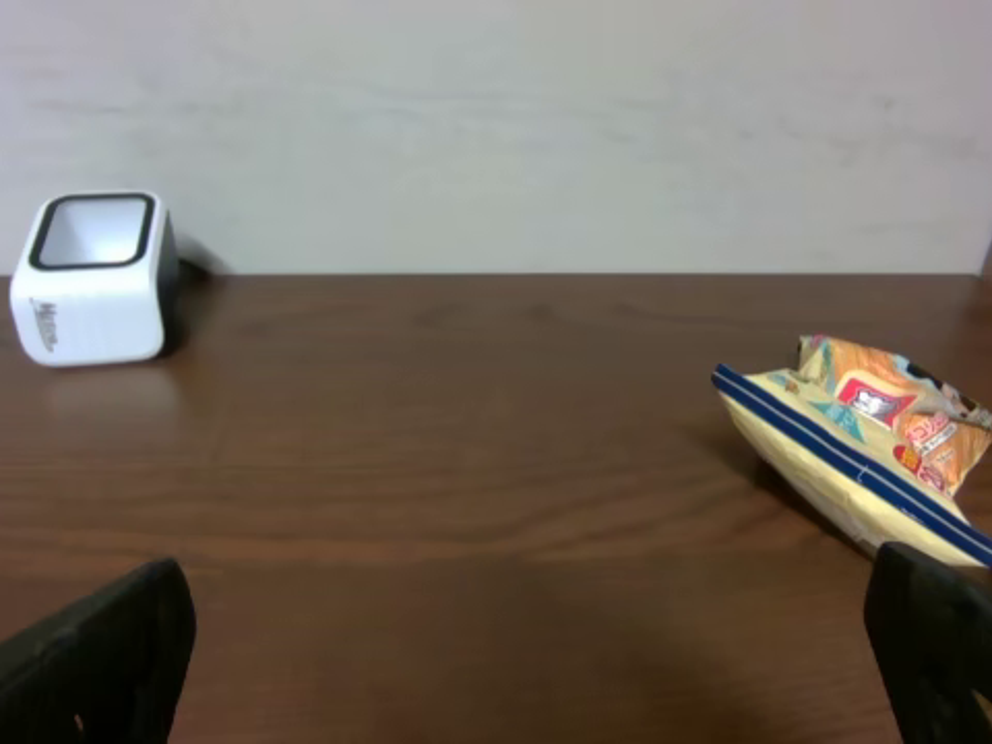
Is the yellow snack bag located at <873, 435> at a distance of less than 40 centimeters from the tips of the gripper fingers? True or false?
true
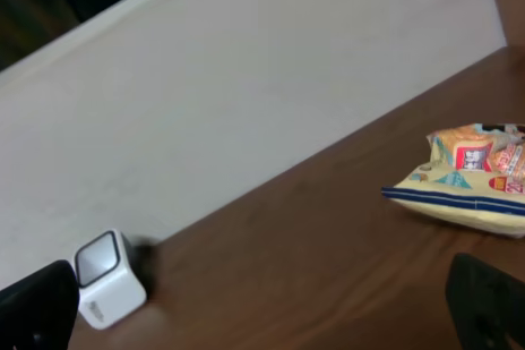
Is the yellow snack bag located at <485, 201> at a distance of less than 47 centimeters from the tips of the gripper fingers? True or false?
true
